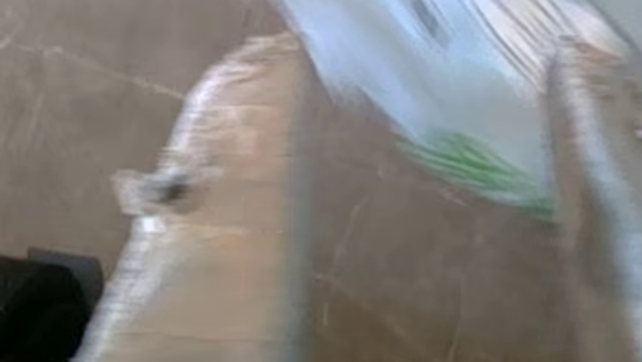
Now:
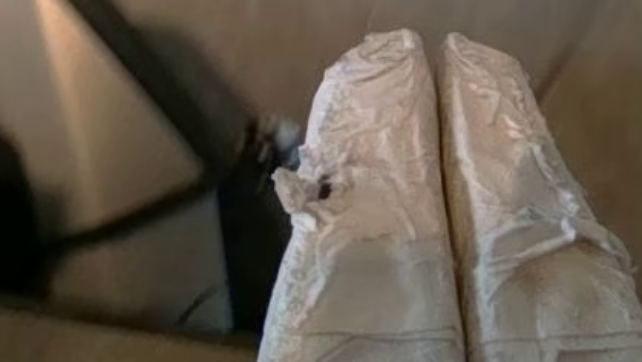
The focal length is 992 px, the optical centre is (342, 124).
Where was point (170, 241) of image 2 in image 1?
out of view
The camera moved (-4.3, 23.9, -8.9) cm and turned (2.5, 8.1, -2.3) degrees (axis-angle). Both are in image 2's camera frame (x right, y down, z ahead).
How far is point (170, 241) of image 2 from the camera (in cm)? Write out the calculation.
In image 1: out of view, so can't triangulate
Estimated depth: about 48.8 cm
